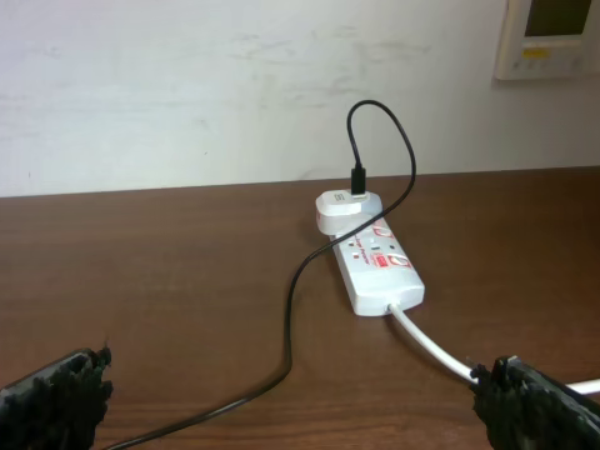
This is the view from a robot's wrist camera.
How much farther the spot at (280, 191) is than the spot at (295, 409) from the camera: 321mm.
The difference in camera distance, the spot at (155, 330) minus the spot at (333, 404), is 70mm.
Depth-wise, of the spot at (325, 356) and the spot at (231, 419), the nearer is the spot at (231, 419).
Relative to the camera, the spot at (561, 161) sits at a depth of 646mm.
